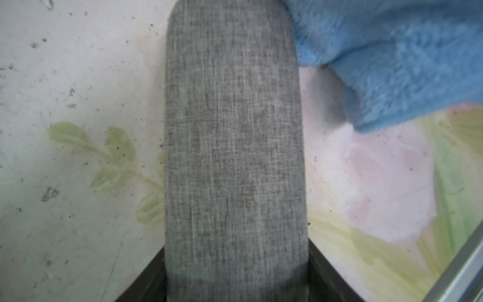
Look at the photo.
The arm brings its fingertips to the fluffy blue cloth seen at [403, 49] by translating the gripper 0.061 m to the right, 0.090 m up and 0.009 m forward.
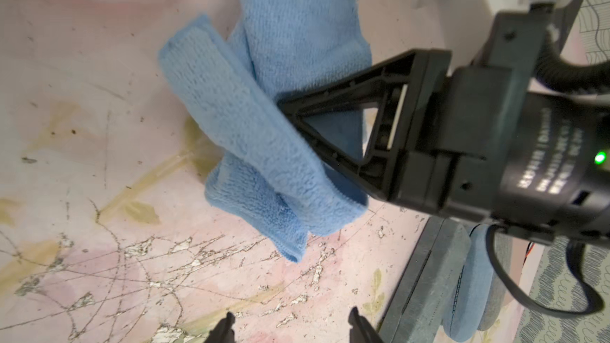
The arm brings its fingertips to the blue cloth seen at [296, 45] by translating the gripper 0.002 m to the right, 0.100 m up and 0.093 m forward.
